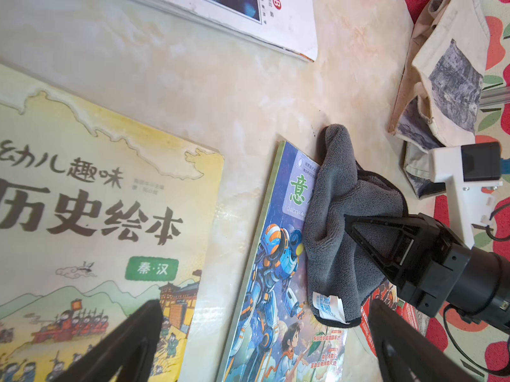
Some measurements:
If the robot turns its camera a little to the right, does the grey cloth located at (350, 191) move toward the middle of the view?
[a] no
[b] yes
b
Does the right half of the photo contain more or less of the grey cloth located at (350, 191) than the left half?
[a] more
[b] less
a
